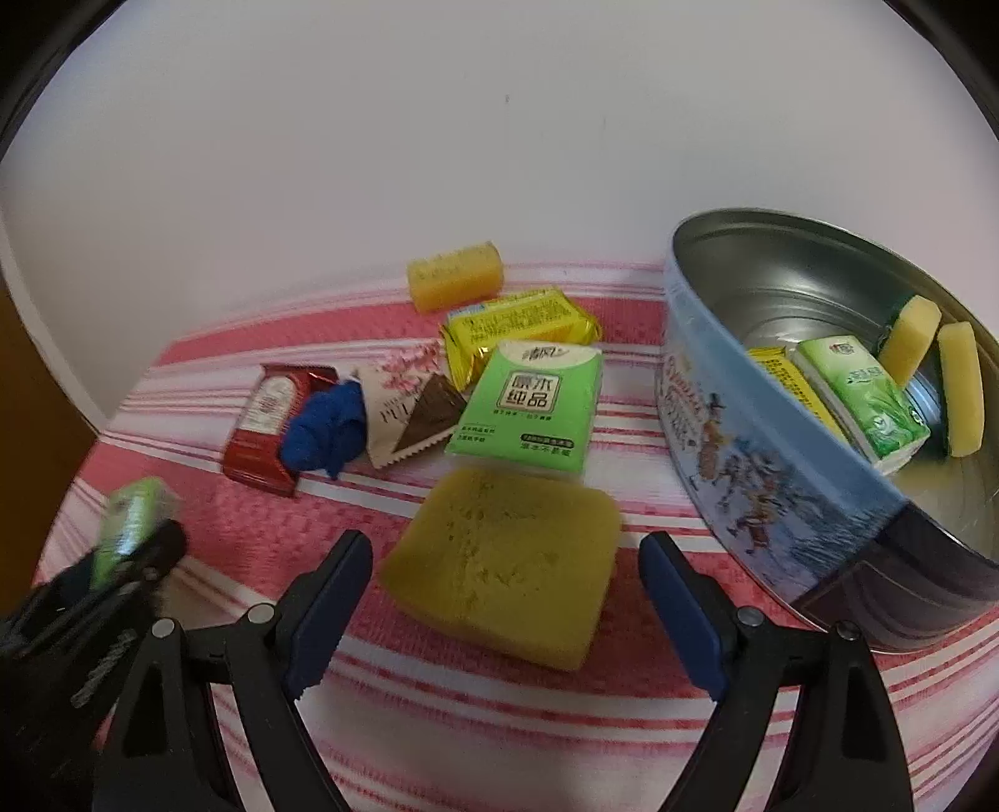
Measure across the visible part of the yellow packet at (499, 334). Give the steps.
Physical size ≈ 7.9 cm
Edge pixels: (447, 354), (578, 306)
Apparent size = √((578 - 447)² + (354 - 306)²) = 140 px
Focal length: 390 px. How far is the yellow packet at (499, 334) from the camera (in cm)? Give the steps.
Distance = focal length × physical size / apparent size = 390 × 7.9 / 140 = 22.0 cm
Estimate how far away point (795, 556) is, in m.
0.087
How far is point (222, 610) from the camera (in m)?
0.129
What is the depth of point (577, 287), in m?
0.258
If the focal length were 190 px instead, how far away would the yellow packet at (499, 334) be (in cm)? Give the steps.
Distance = focal length × physical size / apparent size = 190 × 7.9 / 140 = 10.7 cm
